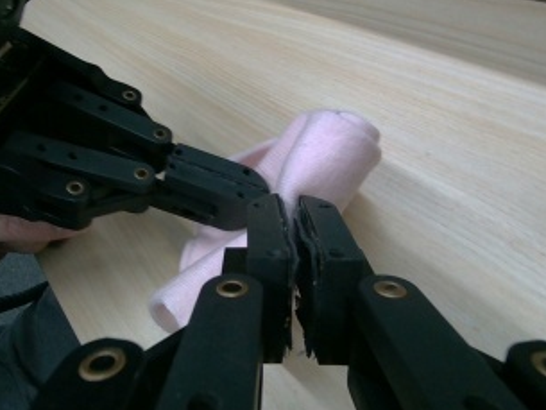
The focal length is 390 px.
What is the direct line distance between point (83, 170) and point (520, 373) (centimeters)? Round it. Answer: Straight line: 13 cm.
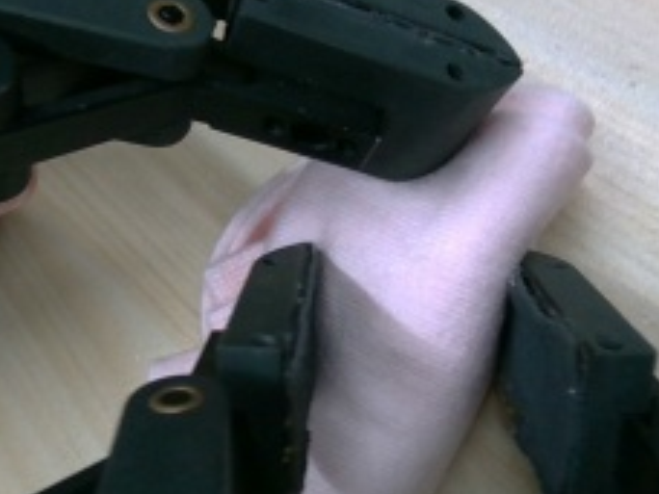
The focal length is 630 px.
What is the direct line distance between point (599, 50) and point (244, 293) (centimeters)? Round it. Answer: Straight line: 9 cm.
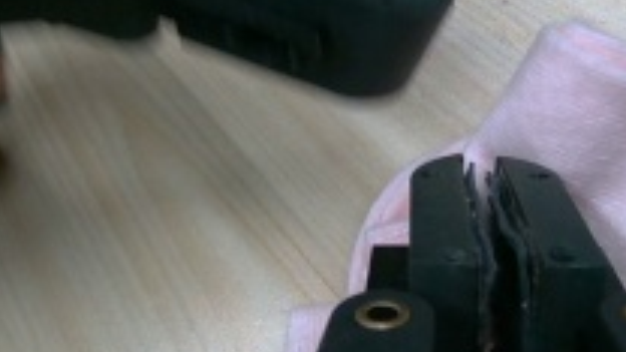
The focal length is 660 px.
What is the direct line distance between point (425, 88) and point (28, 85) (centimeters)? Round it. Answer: Straight line: 12 cm.
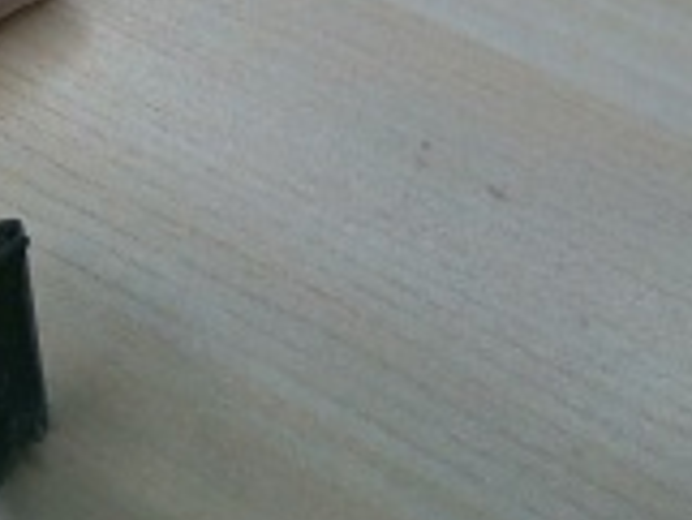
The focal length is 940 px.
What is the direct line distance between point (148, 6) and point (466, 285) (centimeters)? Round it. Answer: Straight line: 6 cm.
